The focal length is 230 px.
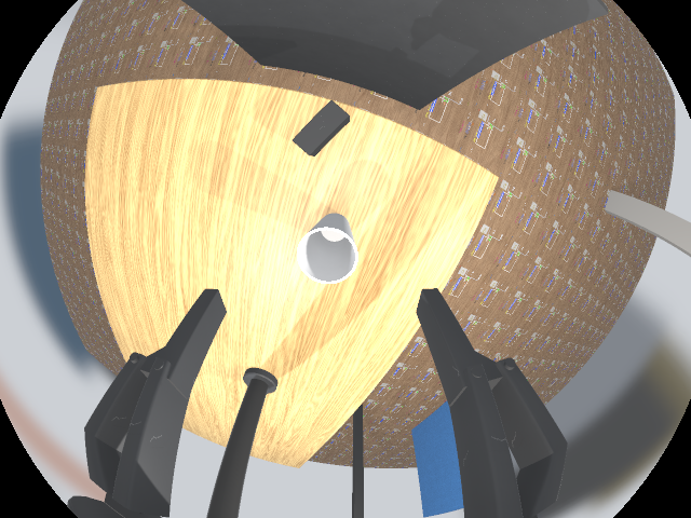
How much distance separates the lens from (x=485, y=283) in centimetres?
143.5

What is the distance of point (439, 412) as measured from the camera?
205.3 centimetres

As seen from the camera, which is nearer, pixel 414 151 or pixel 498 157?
pixel 414 151

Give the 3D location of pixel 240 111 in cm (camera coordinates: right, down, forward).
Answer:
(-15.8, -22.1, 27.4)

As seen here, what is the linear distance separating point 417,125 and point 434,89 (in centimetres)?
38.0

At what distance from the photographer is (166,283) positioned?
405 mm

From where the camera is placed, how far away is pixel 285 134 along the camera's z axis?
291mm

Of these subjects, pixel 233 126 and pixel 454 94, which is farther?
pixel 454 94

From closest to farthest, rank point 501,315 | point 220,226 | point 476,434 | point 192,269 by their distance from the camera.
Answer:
point 476,434 < point 220,226 < point 192,269 < point 501,315

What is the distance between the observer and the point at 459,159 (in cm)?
29.6

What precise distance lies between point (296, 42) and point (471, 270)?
5.196 feet

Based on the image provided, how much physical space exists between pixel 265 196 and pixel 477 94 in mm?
1366

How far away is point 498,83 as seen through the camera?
2.910 ft

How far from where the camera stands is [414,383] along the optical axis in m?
1.90

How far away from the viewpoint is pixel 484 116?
99.1 centimetres

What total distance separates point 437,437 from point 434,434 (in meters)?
0.08

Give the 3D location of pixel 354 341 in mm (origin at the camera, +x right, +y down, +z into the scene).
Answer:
(18, 164, 442)
